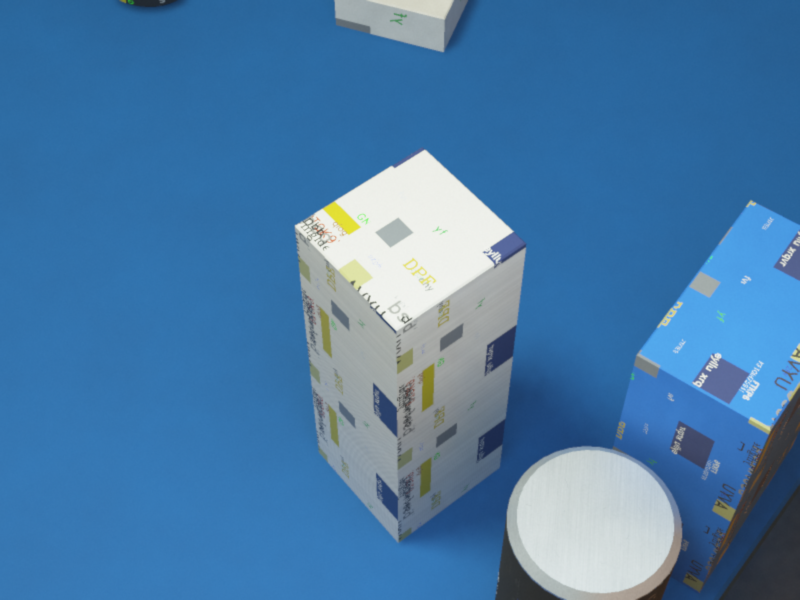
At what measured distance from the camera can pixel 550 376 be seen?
0.751 m

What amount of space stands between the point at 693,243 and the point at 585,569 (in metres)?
0.290

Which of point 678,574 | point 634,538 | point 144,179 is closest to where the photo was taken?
point 634,538

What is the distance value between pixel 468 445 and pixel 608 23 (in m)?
0.361

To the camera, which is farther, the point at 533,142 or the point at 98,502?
the point at 533,142

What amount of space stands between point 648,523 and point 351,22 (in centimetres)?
44.1

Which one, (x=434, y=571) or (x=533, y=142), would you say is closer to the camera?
(x=434, y=571)

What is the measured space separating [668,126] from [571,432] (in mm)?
229

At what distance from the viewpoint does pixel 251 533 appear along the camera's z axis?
69.9 centimetres

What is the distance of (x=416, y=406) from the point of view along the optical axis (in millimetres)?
597

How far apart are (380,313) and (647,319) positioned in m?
0.274

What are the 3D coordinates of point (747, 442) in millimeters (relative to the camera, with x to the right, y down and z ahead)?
(141, 58, 561)

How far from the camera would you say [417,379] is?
0.579 m

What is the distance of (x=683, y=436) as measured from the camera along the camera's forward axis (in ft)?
1.926

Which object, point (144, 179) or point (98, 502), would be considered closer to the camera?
point (98, 502)

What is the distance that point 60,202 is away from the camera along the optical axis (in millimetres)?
822

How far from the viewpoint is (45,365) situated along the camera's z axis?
75.6 cm

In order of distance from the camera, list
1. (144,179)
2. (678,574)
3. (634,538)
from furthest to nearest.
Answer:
(144,179) > (678,574) > (634,538)

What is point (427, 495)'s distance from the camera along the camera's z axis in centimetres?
67.7

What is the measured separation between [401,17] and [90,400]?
31.8cm

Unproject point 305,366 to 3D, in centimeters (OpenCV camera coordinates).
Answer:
(-5.2, 3.6, 75.6)

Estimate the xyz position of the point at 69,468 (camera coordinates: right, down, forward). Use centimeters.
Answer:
(-17.2, 8.8, 72.0)

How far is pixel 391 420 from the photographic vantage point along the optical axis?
0.600 meters
